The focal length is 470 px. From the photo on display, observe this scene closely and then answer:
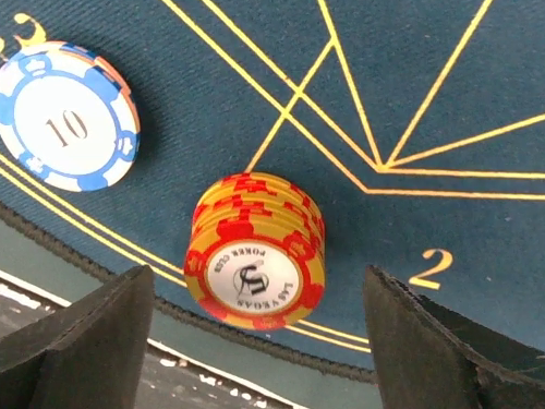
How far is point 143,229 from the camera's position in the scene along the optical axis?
0.528ft

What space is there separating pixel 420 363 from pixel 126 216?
104 mm

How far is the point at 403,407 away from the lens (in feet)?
0.363

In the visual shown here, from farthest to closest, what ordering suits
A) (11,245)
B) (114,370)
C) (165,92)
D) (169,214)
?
1. (11,245)
2. (169,214)
3. (165,92)
4. (114,370)

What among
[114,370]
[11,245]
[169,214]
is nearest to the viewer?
[114,370]

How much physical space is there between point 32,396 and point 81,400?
0.82 inches

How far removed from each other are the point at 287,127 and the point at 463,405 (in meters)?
0.084

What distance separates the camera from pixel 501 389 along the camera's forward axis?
67mm

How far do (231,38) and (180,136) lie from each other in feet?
0.108

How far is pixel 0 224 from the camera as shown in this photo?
0.172 meters

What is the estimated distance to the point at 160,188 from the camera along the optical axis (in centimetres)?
15.1

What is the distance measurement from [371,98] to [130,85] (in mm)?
67

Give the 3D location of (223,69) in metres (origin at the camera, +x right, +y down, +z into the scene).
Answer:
(-0.013, -0.036, 0.129)

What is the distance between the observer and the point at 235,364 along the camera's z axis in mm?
202

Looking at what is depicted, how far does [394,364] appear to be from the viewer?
11.8cm

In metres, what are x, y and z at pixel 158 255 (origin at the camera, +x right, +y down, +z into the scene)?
(-0.041, 0.018, 0.167)

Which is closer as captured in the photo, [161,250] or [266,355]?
[161,250]

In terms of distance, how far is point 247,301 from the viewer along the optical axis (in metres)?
0.137

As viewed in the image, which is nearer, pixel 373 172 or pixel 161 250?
pixel 373 172

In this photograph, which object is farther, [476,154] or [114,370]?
[476,154]

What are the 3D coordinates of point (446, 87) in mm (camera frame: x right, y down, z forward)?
(45, -30, 126)

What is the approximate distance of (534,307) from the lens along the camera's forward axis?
163 mm

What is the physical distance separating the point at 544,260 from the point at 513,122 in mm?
51
